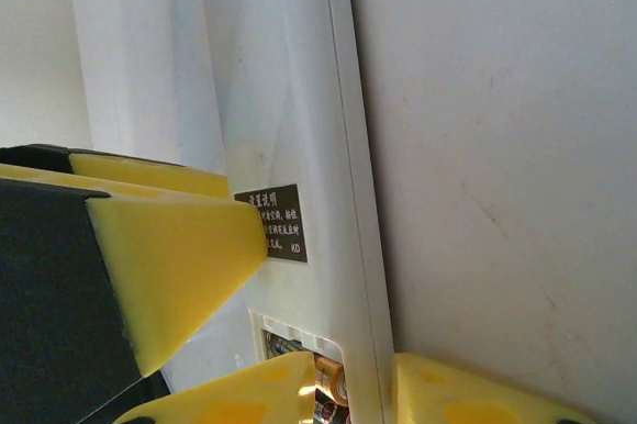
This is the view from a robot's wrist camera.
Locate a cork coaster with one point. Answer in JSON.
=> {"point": null}
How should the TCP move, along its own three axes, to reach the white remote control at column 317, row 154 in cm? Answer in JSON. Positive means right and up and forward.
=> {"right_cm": -0.8, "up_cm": 4.4, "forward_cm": 1.5}
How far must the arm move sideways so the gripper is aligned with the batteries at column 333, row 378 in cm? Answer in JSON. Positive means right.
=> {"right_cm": -0.5}
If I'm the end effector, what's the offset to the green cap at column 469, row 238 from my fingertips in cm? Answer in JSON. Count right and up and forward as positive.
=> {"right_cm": null, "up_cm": null, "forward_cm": null}
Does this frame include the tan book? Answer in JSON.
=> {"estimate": false}
